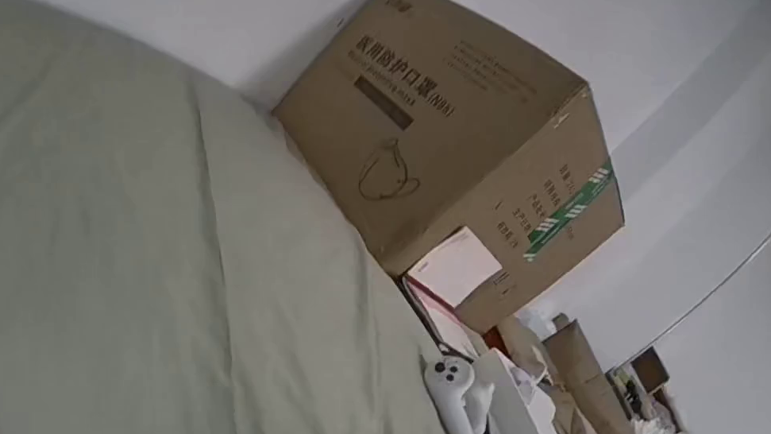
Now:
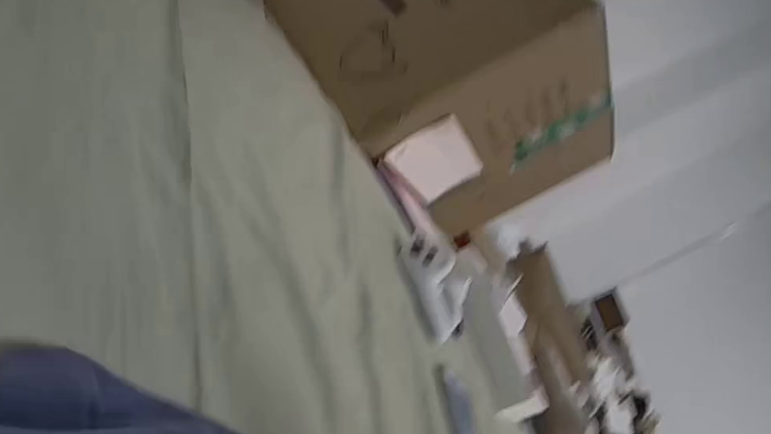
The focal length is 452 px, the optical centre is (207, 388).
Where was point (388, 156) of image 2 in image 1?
[411, 272]
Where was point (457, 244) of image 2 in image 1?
[486, 342]
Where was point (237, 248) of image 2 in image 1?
[271, 415]
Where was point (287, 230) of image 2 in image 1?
[314, 386]
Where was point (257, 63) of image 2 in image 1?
[283, 211]
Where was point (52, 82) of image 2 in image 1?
[116, 289]
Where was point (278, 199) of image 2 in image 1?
[305, 356]
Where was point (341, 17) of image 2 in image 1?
[356, 138]
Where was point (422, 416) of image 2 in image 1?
out of view
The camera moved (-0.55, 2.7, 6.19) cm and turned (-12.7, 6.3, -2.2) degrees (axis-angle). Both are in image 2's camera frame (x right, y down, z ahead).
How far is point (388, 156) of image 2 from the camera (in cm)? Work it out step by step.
Same point in image 1: (411, 272)
Lens distortion: too large to triangulate
Depth by eye ≈ 64.3 cm
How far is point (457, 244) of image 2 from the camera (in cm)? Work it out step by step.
Same point in image 1: (486, 342)
Lens distortion: too large to triangulate
Depth by eye ≈ 97.1 cm
